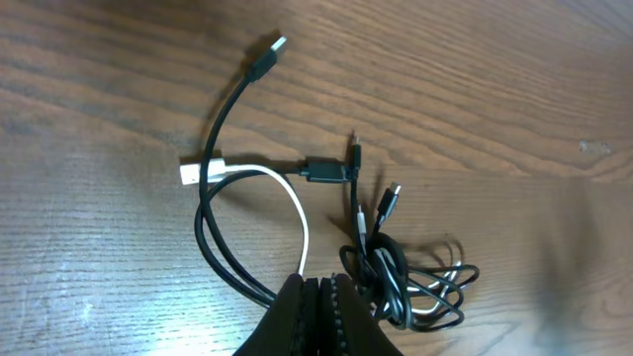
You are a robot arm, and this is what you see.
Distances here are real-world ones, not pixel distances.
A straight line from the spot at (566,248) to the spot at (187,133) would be 477 mm long.
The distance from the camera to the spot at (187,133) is 195 mm.
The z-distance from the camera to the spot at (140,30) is 178 mm.
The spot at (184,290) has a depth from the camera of 205 mm.
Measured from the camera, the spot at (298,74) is 223 mm away.
